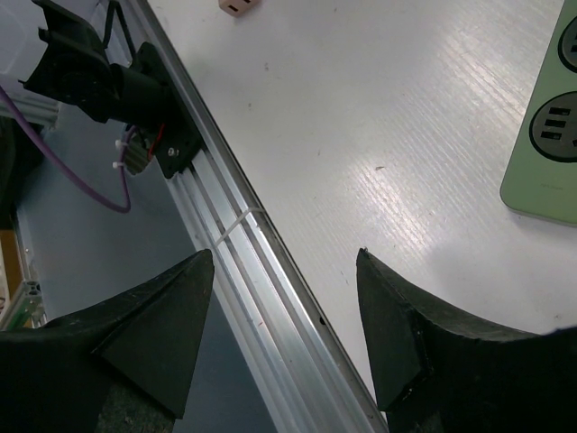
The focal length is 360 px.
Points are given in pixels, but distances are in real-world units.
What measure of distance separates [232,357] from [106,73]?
0.309 m

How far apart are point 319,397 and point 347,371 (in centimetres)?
3.6

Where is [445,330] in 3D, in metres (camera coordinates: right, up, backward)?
(0.029, -0.022, -0.067)

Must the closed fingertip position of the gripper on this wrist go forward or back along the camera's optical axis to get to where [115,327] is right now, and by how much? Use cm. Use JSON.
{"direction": "back", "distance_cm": 7.6}

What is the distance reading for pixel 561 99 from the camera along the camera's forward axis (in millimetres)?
183

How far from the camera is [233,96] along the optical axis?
37.8cm

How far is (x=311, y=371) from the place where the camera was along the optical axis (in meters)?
0.295

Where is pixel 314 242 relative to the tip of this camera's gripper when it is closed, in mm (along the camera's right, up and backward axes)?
(21, -5, -155)

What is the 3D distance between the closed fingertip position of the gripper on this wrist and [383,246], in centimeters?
13.8

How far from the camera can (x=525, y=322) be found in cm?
21.0

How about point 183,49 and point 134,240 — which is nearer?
point 183,49

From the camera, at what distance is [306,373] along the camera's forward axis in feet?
0.979

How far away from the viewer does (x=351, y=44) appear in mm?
296

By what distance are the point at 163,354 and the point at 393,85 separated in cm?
24.8

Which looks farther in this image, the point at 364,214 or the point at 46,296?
the point at 46,296

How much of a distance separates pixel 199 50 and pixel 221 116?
0.099 metres

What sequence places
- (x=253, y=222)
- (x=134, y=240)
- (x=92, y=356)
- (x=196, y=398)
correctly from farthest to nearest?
(x=134, y=240) → (x=196, y=398) → (x=253, y=222) → (x=92, y=356)

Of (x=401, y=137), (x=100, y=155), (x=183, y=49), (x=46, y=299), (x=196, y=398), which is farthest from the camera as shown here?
(x=46, y=299)

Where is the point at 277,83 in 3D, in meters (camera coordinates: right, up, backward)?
(-0.018, 0.127, -0.343)

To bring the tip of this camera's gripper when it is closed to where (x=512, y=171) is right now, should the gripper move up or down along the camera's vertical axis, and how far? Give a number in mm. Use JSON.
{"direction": "up", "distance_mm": 42}

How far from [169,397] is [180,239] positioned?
32.8 cm

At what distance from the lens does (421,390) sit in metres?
0.070

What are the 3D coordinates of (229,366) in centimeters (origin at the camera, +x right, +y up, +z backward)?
(-6.6, -15.1, -35.2)

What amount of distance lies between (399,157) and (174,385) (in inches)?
8.56

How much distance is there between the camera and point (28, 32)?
0.298 meters

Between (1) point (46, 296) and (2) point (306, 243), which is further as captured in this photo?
(1) point (46, 296)

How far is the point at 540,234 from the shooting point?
208mm
